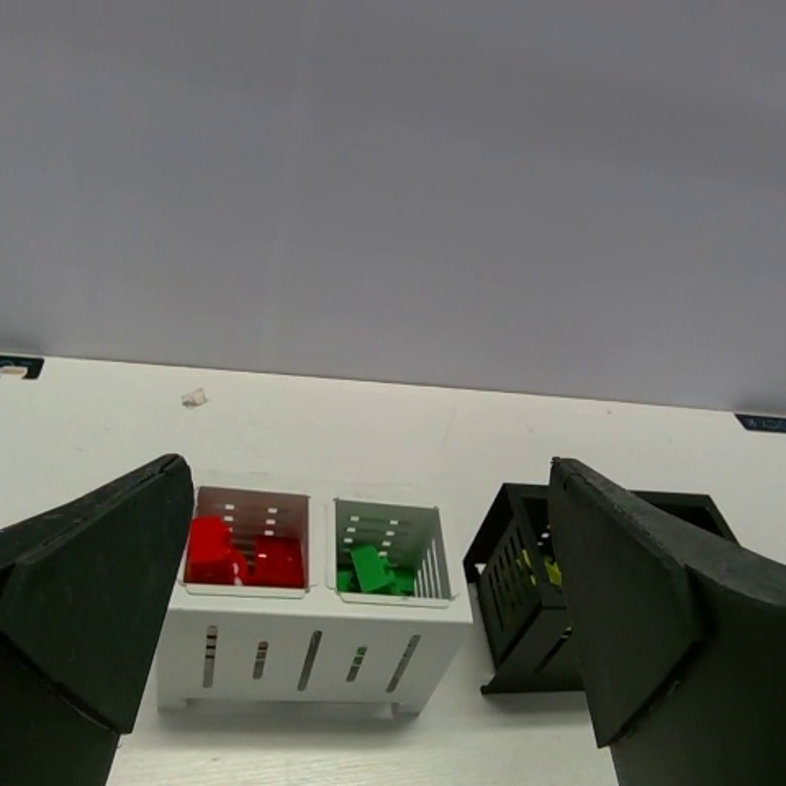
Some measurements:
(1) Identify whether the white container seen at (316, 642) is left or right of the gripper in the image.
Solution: left
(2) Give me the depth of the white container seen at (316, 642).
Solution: 39.7 cm
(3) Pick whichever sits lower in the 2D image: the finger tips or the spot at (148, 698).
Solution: the spot at (148, 698)
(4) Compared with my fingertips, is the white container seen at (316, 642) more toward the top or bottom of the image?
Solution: bottom
